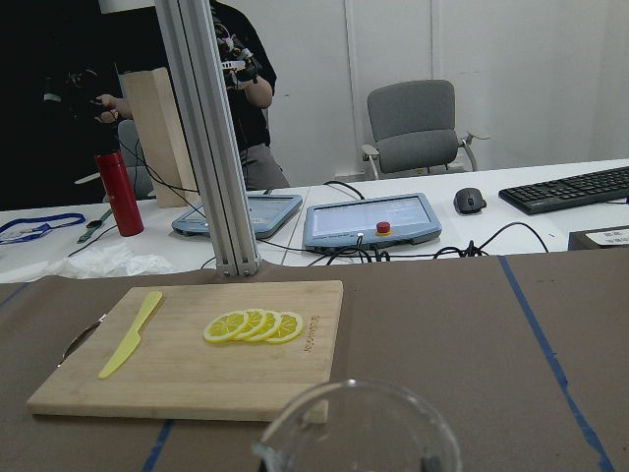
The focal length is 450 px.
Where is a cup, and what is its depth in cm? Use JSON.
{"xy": [348, 425], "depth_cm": 43.4}
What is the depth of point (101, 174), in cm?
115.4
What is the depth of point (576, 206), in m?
1.035
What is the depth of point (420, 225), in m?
0.978
